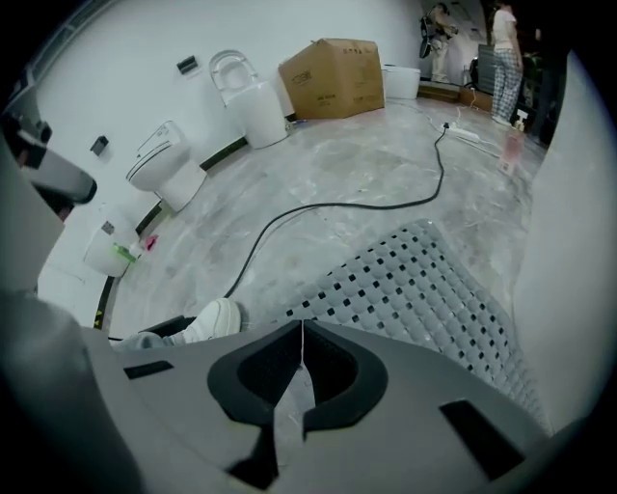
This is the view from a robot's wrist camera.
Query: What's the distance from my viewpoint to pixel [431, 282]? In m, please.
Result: 0.194
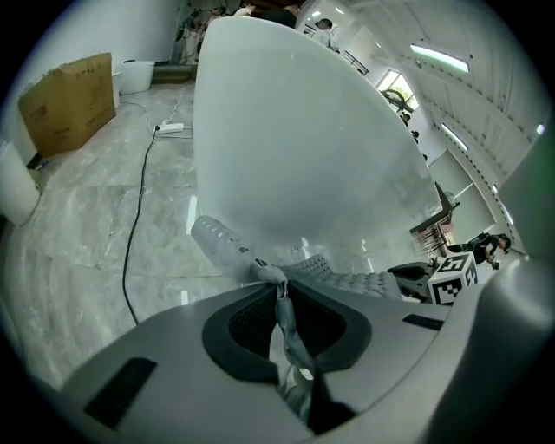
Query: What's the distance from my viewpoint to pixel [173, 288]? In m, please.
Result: 0.334
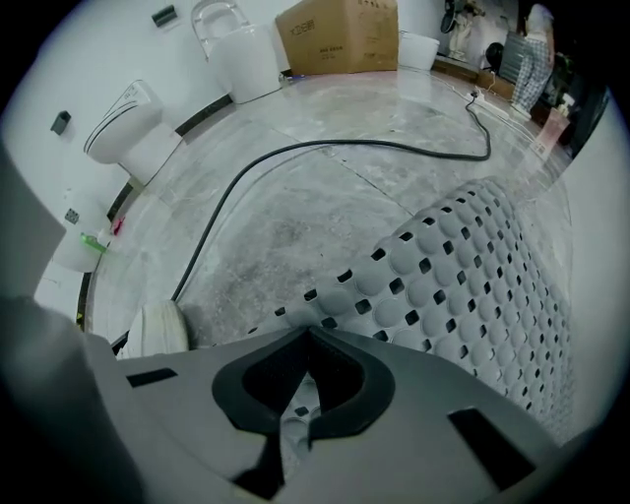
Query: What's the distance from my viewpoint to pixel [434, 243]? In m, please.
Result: 0.106
